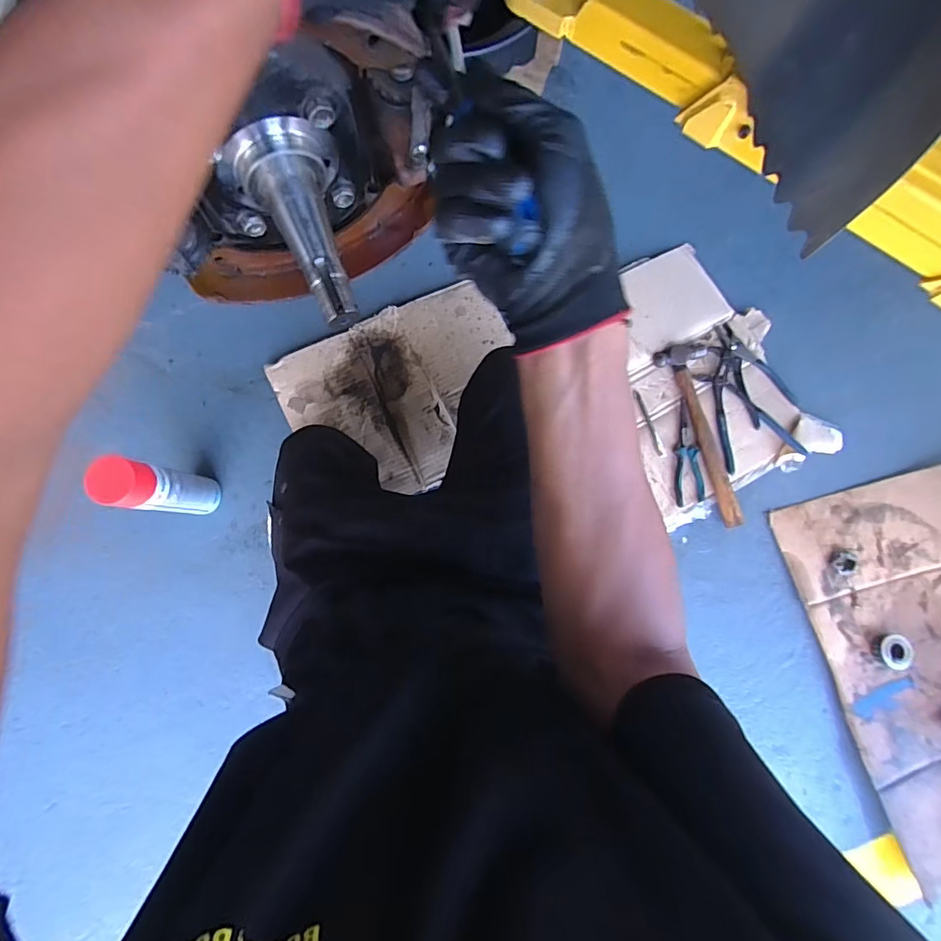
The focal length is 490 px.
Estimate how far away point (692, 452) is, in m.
0.878
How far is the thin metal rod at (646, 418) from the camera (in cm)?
90.6
